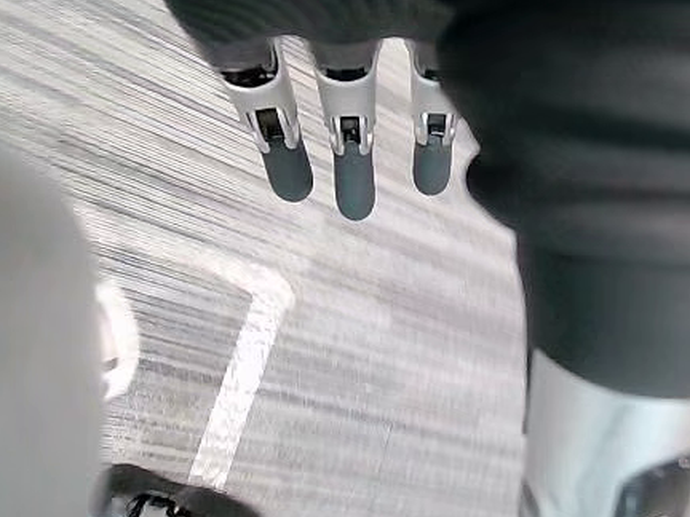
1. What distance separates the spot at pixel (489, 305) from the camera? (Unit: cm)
66.1 centimeters
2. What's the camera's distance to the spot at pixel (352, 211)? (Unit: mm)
196 millimeters
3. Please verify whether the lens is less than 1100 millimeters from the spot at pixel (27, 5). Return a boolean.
True
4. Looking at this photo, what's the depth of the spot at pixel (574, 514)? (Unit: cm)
7.5 centimeters
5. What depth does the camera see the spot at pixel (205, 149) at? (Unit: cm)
53.6 centimeters
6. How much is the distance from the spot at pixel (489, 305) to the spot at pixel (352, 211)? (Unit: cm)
51.4 centimeters
